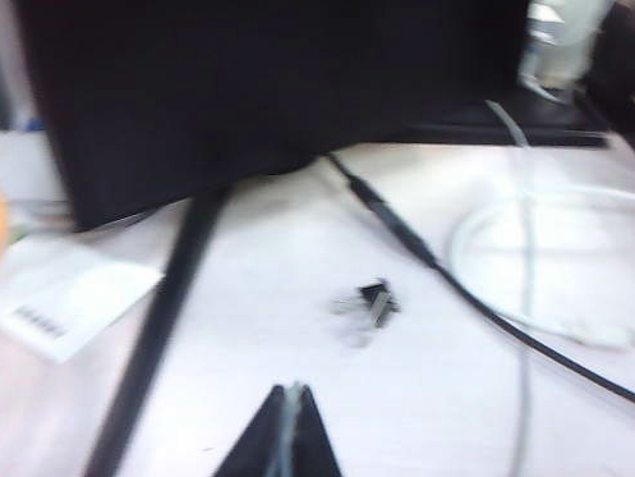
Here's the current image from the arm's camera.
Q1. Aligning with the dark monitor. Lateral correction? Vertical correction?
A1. Left 5.6 cm / up 0.0 cm

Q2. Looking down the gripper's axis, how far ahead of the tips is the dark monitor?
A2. About 23.9 cm

